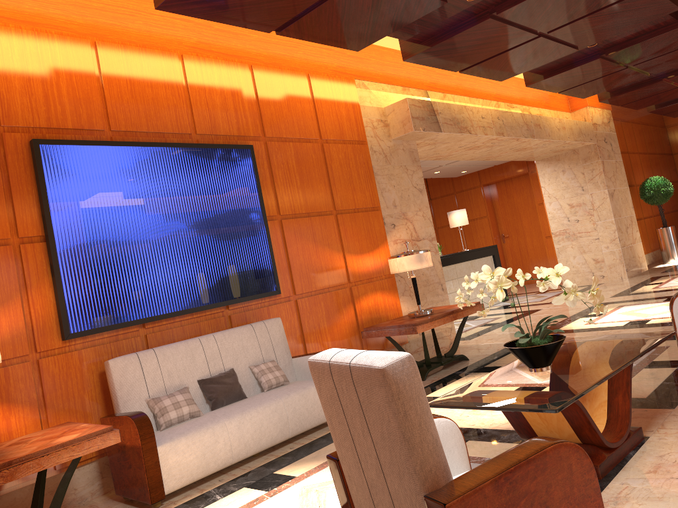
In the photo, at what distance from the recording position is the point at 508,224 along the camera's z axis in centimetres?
1489

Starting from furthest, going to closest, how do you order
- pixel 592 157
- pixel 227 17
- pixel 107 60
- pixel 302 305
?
pixel 592 157
pixel 302 305
pixel 107 60
pixel 227 17

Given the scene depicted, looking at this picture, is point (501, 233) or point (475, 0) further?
point (501, 233)

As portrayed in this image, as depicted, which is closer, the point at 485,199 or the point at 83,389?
the point at 83,389

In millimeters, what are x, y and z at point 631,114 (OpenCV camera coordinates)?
(7389, -2946, 14829)

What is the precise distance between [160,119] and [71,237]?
52.3 inches

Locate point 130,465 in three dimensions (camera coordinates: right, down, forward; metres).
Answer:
(-1.33, 1.51, 3.75)

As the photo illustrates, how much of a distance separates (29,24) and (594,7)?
5065mm

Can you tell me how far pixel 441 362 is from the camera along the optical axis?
19.9 feet

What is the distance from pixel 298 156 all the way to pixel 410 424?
4.71 metres

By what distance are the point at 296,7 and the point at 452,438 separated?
3.44 meters

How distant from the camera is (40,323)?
4043mm

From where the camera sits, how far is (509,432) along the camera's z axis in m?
3.79

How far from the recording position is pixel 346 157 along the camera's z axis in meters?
6.66

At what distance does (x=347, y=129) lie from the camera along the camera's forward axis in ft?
22.2

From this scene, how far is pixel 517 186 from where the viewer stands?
1464cm

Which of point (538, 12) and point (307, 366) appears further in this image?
point (538, 12)

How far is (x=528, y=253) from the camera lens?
47.8 ft

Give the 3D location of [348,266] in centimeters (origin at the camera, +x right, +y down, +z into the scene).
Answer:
(10, 39, 634)

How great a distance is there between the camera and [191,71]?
5.36 metres

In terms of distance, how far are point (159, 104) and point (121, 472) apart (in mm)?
2939

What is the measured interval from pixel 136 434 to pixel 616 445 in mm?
2774

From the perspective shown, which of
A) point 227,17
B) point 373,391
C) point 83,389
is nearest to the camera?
point 373,391
